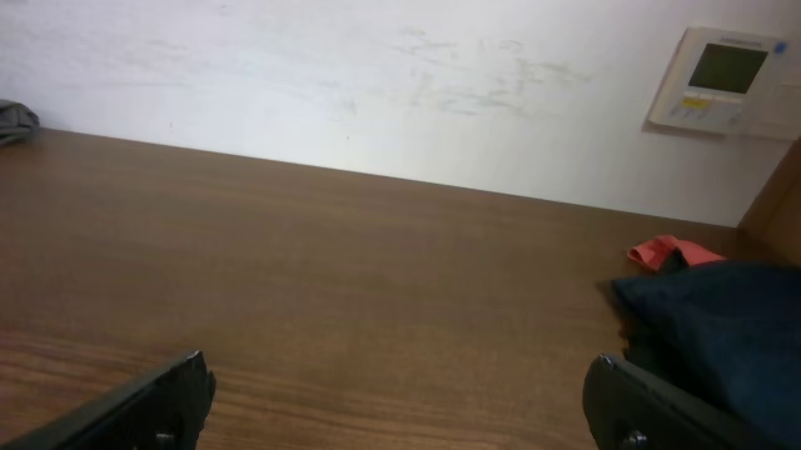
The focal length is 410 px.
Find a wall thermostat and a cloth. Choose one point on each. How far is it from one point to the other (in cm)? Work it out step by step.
Wall thermostat: at (730, 91), depth: about 52.8 cm
Cloth: at (18, 118), depth: about 55.6 cm
Gap in the image plane: about 96.2 cm
Depth gap = 55.6 - 52.8 = 2.8 cm
Total distance = sqrt(gap in the image plane^2 + depth gap^2) = sqrt(96.2^2 + 2.8^2) = 96.2 cm
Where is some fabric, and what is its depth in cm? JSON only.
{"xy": [719, 310], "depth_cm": 35.9}
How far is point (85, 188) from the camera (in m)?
0.475
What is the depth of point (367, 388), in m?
0.291
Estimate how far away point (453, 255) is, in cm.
45.9
